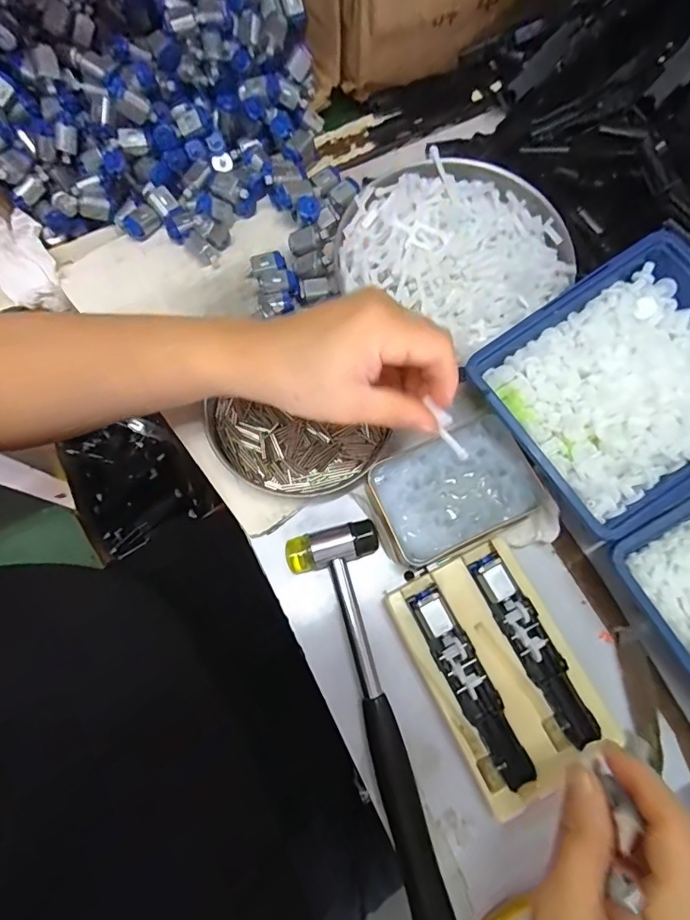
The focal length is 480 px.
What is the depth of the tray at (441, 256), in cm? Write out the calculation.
Edge pixels: (360, 192), (549, 302)
True size ≈ 17.1 cm
Apparent size = √((549 - 360)² + (302 - 192)²) = 219 px
Depth = focal length · true size / apparent size = 480 · 17.1 / 219 = 37.5 cm
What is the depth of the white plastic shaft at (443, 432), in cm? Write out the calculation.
Edge pixels: (429, 397), (461, 460)
True size ≈ 3.9 cm
Apparent size = √((461 - 429)² + (460 - 397)²) = 71 px
Depth = focal length · true size / apparent size = 480 · 3.9 / 71 = 26.4 cm
